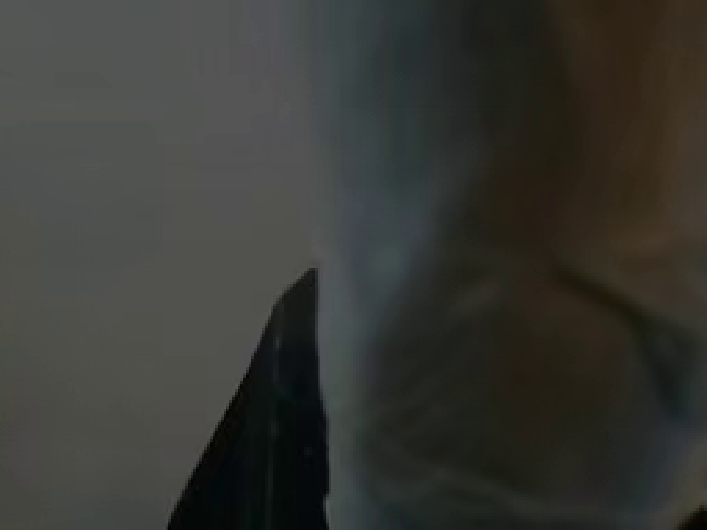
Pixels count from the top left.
Query: Is the spot at pixel x=689, y=125 less than 4 inches out from the lens?
A. Yes
B. No
Result: A
Query: Work out how far the spot at pixel x=241, y=445 is from the spot at pixel x=437, y=17.
A. 0.7 inches
B. 1.5 inches
C. 3.0 inches
Result: B
Query: Quick one: depth of the spot at pixel x=437, y=17?
A. 1.1 inches
B. 1.9 inches
Result: B
Query: The spot at pixel x=410, y=64: less than 3 inches from camera?
A. Yes
B. No
Result: A
Query: depth from camera for the spot at pixel x=241, y=445
A. 1.6 inches
B. 5.8 inches
C. 3.0 inches
D. 0.8 inches
Result: C
Query: What is the distance between the camera and the spot at pixel x=175, y=523?
A. 1.9 inches
B. 2.9 inches
C. 0.8 inches
D. 1.2 inches
Result: B
